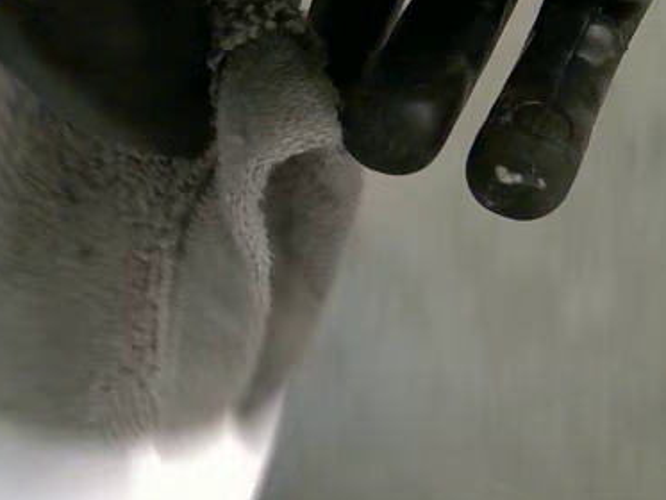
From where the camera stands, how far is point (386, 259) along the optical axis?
2.200ft

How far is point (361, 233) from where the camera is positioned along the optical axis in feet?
2.159

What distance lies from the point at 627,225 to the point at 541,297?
10.0 cm

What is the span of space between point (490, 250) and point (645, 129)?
16.4 centimetres

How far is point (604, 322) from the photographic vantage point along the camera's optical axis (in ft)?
2.179

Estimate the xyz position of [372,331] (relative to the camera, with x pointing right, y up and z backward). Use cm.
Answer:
(3.8, -8.0, -70.5)

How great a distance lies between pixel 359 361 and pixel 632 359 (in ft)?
0.850

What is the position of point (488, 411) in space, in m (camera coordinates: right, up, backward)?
(0.157, -0.163, -0.731)

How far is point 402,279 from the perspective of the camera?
0.677 meters

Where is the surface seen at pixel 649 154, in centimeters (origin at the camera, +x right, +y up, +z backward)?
(25.8, 7.8, -58.3)

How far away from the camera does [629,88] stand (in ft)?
1.839

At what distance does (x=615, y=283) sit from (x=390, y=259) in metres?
0.201

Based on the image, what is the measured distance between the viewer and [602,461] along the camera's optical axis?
741 mm

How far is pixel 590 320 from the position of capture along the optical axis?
665 mm

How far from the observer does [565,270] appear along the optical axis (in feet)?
2.117

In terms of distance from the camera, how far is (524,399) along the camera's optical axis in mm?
718
